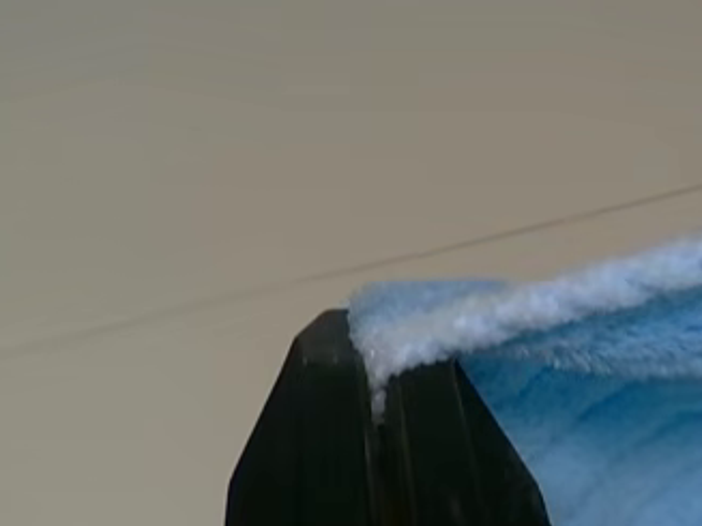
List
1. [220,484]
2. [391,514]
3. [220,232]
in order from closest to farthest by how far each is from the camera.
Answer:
[391,514], [220,484], [220,232]

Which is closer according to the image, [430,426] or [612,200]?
[430,426]

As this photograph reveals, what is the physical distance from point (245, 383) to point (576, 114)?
233 mm

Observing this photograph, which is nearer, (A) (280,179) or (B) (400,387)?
(B) (400,387)

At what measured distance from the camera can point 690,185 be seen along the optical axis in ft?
1.32

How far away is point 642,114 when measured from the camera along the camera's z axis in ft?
1.47

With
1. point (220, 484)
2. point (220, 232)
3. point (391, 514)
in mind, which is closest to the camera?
point (391, 514)

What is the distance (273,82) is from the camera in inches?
21.07

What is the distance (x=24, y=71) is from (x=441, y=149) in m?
0.34

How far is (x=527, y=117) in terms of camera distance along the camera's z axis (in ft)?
1.52

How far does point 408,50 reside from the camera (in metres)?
0.54

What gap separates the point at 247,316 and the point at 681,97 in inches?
10.07

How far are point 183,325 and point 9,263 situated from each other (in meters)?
0.12

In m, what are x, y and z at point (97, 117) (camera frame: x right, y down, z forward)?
(-0.166, -0.096, 0.540)

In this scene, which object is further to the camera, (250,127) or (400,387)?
(250,127)

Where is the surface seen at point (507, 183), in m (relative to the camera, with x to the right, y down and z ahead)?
(0.077, -0.039, 0.424)

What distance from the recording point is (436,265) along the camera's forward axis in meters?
0.39

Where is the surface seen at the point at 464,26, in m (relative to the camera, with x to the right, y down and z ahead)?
(0.073, -0.152, 0.549)

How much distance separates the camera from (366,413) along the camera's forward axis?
0.308 feet

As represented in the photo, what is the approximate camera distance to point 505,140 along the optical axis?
0.45 meters

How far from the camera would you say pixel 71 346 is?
38.5 cm

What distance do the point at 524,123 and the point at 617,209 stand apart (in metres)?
0.08

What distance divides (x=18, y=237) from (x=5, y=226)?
0.02m
